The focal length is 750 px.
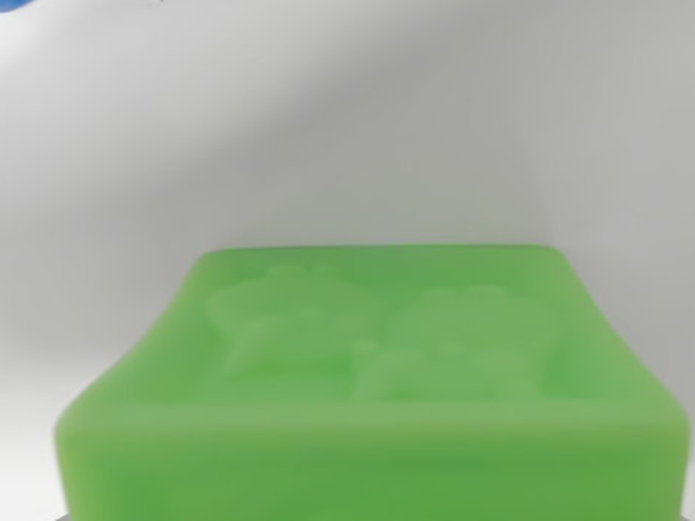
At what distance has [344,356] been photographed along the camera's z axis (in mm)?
77

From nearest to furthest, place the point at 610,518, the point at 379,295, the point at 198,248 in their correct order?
the point at 610,518
the point at 379,295
the point at 198,248

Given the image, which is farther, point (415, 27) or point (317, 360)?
point (415, 27)

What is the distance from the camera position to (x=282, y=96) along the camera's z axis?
10.6 centimetres

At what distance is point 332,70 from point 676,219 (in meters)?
0.054

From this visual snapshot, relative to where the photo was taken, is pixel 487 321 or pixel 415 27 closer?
pixel 487 321

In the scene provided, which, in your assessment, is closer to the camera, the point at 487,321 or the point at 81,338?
the point at 487,321

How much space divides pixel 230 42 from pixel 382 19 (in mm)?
21

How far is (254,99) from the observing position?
4.19 inches

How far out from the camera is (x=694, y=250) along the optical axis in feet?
0.354

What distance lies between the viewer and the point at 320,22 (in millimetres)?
103

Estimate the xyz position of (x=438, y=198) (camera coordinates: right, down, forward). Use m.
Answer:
(0.013, -0.009, 0.109)

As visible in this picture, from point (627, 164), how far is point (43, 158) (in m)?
0.084

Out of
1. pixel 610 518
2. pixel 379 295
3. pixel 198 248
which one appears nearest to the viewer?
pixel 610 518

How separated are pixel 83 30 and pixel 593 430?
84mm

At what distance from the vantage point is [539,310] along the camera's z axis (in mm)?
84

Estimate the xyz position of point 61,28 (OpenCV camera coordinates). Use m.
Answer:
(-0.039, -0.032, 0.106)

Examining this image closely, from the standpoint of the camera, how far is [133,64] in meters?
0.106

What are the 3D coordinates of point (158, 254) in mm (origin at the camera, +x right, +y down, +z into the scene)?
(-28, -1, 114)

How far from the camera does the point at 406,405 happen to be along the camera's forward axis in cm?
6.7

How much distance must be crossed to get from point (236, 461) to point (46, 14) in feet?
0.232

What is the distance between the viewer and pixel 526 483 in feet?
0.218

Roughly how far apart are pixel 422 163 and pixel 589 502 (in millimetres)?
55
